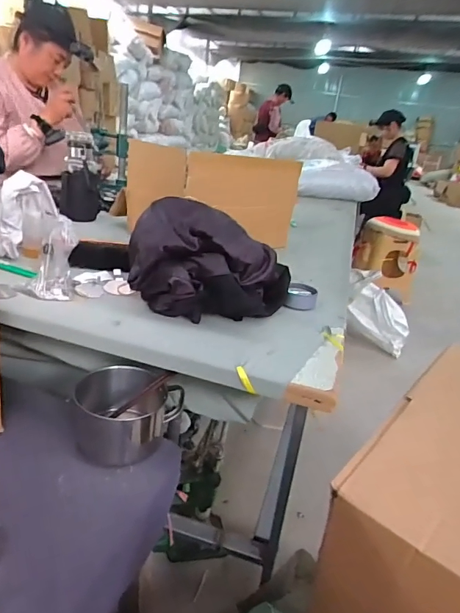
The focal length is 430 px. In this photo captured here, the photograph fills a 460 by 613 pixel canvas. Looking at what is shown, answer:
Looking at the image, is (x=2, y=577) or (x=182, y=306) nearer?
(x=2, y=577)

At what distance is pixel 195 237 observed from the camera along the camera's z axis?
646mm

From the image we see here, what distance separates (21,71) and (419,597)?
1767mm

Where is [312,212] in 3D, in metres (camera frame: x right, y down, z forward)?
(0.289, -0.328, 1.498)

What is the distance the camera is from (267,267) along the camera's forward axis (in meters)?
0.689

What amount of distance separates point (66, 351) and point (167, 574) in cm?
58.9

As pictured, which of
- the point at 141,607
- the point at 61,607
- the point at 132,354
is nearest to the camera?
the point at 61,607

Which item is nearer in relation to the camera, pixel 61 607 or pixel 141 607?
pixel 61 607

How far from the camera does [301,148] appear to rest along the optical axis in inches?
92.39

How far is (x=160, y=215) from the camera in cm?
68.6

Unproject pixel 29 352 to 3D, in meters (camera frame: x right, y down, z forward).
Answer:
(-0.363, 0.083, 0.774)

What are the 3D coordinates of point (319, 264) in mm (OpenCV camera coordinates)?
(221, -103, 1061)

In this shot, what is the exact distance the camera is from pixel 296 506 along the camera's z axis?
1217 mm

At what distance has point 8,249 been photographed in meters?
0.786

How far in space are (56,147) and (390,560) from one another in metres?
1.581

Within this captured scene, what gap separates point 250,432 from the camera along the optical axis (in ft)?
4.621

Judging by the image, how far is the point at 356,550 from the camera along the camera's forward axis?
0.491 metres

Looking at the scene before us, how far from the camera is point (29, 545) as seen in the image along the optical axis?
1.634 feet

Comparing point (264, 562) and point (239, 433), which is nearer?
point (264, 562)

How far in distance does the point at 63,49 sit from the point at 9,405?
1.295 metres

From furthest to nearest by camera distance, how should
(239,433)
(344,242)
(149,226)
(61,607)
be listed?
(239,433)
(344,242)
(149,226)
(61,607)

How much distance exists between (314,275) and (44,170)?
1.146 meters

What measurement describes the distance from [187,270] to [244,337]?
0.428 ft
